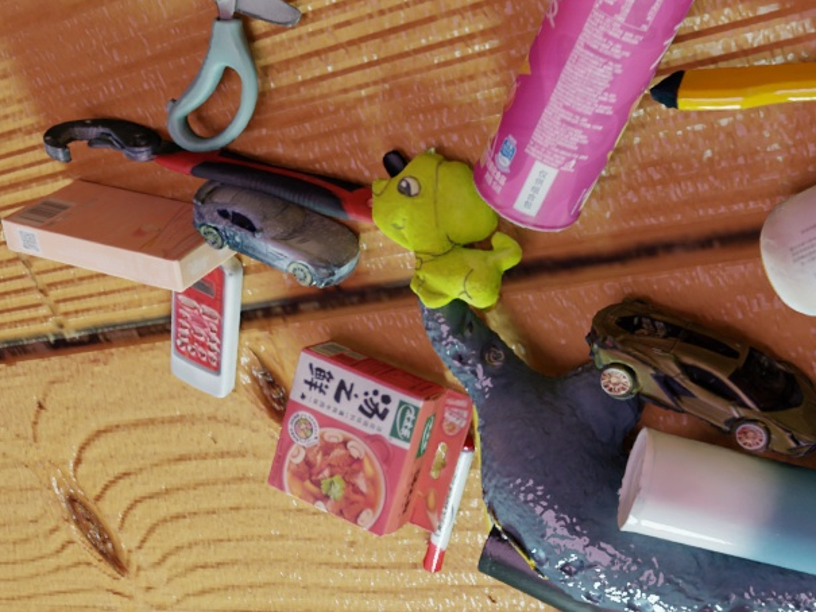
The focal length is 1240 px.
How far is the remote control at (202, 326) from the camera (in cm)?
95.8
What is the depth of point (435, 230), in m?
0.81
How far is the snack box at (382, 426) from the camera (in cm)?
90.7
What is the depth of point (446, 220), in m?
0.77
